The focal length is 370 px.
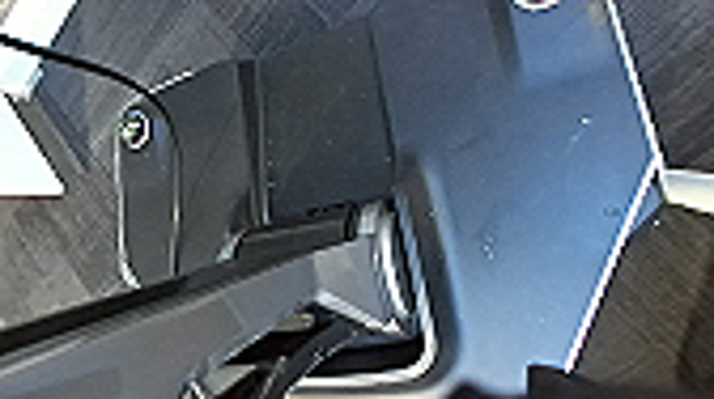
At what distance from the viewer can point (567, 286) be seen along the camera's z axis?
32.9 centimetres

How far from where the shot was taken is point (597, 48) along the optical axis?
345 mm

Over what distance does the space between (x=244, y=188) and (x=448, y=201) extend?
258mm

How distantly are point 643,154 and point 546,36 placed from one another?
0.143m

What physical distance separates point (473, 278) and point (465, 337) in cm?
5.6

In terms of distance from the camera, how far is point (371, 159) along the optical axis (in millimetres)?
443

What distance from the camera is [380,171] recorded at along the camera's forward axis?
0.437 m

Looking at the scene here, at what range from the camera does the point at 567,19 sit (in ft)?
1.166

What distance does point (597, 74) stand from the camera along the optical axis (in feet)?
1.129

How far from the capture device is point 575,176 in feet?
1.131

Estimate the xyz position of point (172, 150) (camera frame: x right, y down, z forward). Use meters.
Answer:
(-0.249, -0.075, 0.529)

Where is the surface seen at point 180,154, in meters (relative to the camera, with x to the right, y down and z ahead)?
(-0.235, -0.068, 0.524)

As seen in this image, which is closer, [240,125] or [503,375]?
[503,375]

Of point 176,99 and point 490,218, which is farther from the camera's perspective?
point 176,99

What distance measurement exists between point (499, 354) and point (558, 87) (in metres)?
0.258

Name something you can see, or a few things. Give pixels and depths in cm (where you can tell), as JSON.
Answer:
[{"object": "similar plate", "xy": [512, 193], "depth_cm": 36.2}, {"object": "dark jointed bar", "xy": [180, 307]}]

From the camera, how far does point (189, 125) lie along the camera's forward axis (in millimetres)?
525
